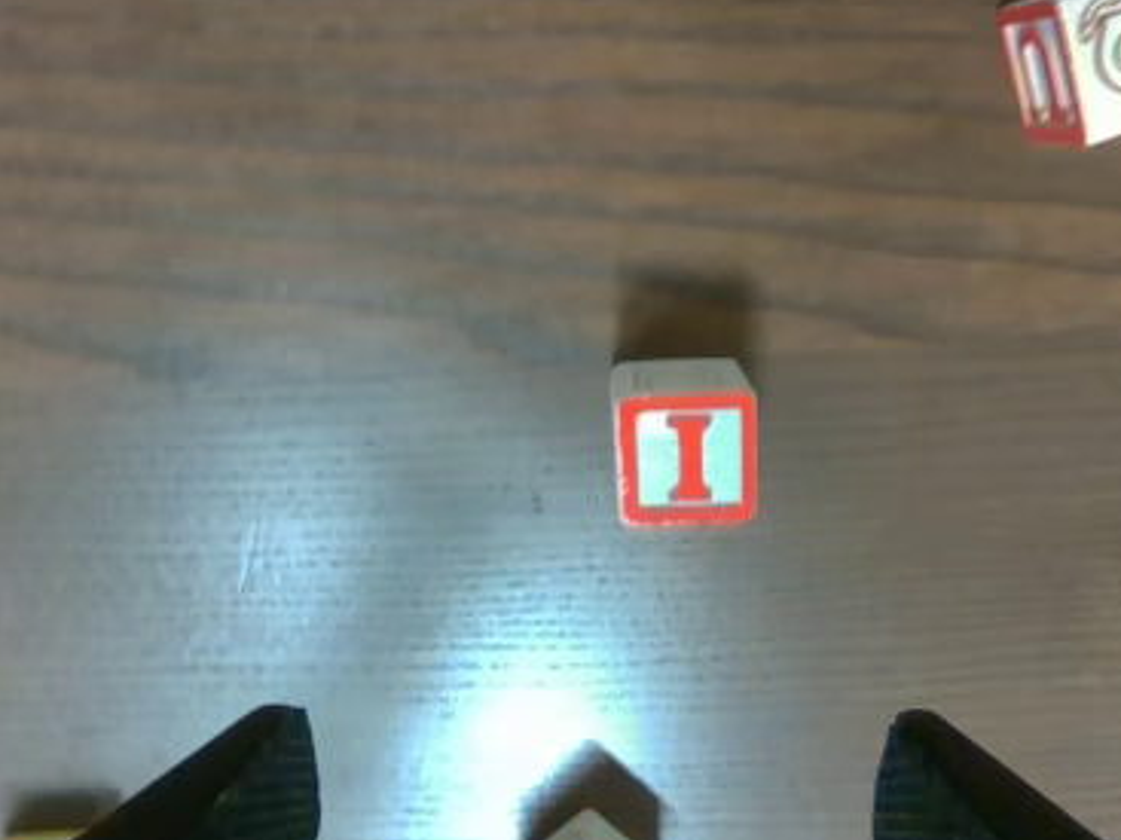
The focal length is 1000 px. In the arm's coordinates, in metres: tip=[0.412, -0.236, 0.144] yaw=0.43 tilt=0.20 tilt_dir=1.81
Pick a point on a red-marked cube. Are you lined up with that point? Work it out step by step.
Red-marked cube: pixel (685, 398)
Going straight down, the gripper lands at: (558, 390)
Error right in the image ≈ 0.027 m
Error up in the image ≈ 0.005 m
Image right, in the arm's axes = (cos(yaw), sin(yaw)) = (cos(0.43), sin(0.43)) = (0.909, 0.417)
Image up, in the arm's axes = (-sin(yaw), cos(yaw)) = (-0.417, 0.909)
Move = error right × image right + error up × image up = 0.027 × (0.909, 0.417) + 0.005 × (-0.417, 0.909) = (0.022, 0.016) m
Target = tip + move = (0.412, -0.236) + (0.022, 0.016) = (0.434, -0.220) m
Distance to move = √(0.022² + 0.016²) = 0.027 m
Lined up (within 0.02 m)? 0.027 ≥ 0.02, so no
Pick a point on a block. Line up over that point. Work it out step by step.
Block: pixel (1113, 41)
Going straight down, the gripper lands at: (558, 390)
Error right in the image ≈ 0.107 m
Error up in the image ≈ 0.079 m
Image right, in the arm's axes = (cos(yaw), sin(yaw)) = (cos(0.43), sin(0.43)) = (0.909, 0.417)
Image up, in the arm's axes = (-sin(yaw), cos(yaw)) = (-0.417, 0.909)
Move = error right × image right + error up × image up = 0.107 × (0.909, 0.417) + 0.079 × (-0.417, 0.909) = (0.064, 0.116) m
Target = tip + move = (0.412, -0.236) + (0.064, 0.116) = (0.476, -0.120) m
Distance to move = √(0.064² + 0.116²) = 0.132 m
Lined up before moving (within 0.02 m)? 0.132 ≥ 0.02, so no
